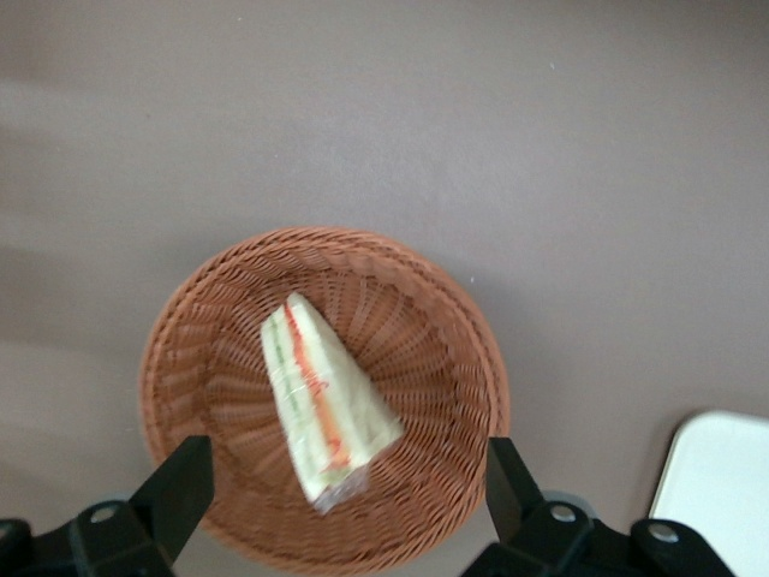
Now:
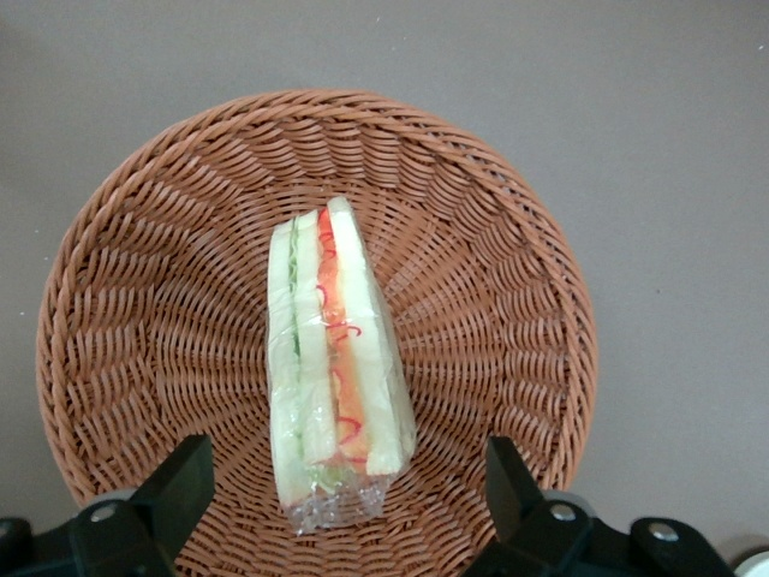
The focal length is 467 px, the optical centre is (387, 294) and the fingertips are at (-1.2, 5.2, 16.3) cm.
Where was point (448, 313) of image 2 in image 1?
[395, 337]
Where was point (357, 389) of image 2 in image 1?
[332, 422]
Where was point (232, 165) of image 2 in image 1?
[219, 297]
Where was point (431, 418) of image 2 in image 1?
[411, 408]
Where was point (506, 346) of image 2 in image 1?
[446, 343]
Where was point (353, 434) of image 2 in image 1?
[337, 449]
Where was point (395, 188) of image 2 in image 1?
[329, 267]
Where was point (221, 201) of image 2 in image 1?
[222, 317]
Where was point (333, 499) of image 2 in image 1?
[336, 490]
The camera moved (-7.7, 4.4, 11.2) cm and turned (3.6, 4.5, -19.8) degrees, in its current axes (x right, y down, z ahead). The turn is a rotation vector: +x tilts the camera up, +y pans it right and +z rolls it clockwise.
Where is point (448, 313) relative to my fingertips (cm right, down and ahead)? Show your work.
Same point in image 1: (395, 337)
Lens distortion: small
Corrected for the turn = (395, 337) rotated by (-3.6, -4.5, 19.8) degrees = (339, 360)
Shift in x = 339 - 448 = -109 px
Pixels from centre = 339 - 387 = -48 px
Depth = (focal length * move right - pixels from centre * move ahead) / shift = (467 * (-7.7) - (-48) * 11.2) / (-109) = (-3595.9 - (-537.6)) / (-109) = -3058.3 / (-109) = 28.1 cm
Right of the camera = (x - centre x) * depth / focal length = (448 - 387) * 28.1 / 467 = 3.7 cm
Down from the camera = (y - centre y) * depth / focal length = (313 - 294) * 28.1 / 467 = 1.1 cm
From the fingertips = (right, down, depth) - fingertips = (3.7, 1.1, 28.1) - (-1.2, 5.2, 16.3) = (4.9, -4.1, 11.8) cm
Between the fingers? no
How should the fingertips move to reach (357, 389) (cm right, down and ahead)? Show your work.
Same point in image 1: (332, 422)
Lens distortion: small
Corrected for the turn = (332, 422) rotated by (-3.6, -4.5, 19.8) degrees = (247, 422)
Shift in x = 247 - 357 = -110 px
Pixels from centre = 247 - 387 = -140 px
Depth = (focal length * move right - pixels from centre * move ahead) / shift = (467 * (-7.7) - (-140) * 11.2) / (-110) = (-3595.9 - (-1568)) / (-110) = -2027.9 / (-110) = 18.4 cm
Right of the camera = (x - centre x) * depth / focal length = (357 - 387) * 18.4 / 467 = -1.2 cm
Down from the camera = (y - centre y) * depth / focal length = (389 - 294) * 18.4 / 467 = 3.7 cm
From the fingertips = (right, down, depth) - fingertips = (-1.2, 3.7, 18.4) - (-1.2, 5.2, 16.3) = (0.0, -1.5, 2.1) cm
Between the fingers? no
